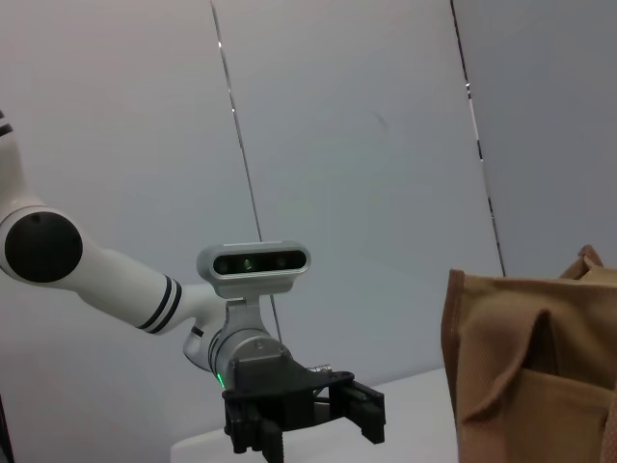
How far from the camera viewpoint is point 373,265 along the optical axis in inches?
37.93

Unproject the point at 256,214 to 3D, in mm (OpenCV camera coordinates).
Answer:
(-92, -29, 925)

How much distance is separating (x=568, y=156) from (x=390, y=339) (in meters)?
0.391

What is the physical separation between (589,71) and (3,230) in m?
0.689

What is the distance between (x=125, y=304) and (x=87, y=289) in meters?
0.039

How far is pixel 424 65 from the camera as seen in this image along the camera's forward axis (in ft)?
3.234

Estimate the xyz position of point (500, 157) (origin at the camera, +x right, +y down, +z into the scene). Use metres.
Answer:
(0.302, -0.122, 0.954)

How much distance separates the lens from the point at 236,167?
0.919 meters

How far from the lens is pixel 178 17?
2.963 feet

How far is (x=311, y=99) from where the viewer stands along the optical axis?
94.6cm

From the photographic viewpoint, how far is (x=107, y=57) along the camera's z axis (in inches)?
34.71

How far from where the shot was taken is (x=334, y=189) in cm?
95.2

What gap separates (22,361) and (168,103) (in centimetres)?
42.9

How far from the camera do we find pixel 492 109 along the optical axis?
95.1 centimetres

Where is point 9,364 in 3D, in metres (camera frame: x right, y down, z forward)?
(-0.432, 0.185, 0.833)

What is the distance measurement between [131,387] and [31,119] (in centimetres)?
41.8

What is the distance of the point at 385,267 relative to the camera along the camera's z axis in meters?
0.968

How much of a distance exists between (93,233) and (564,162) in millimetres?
684
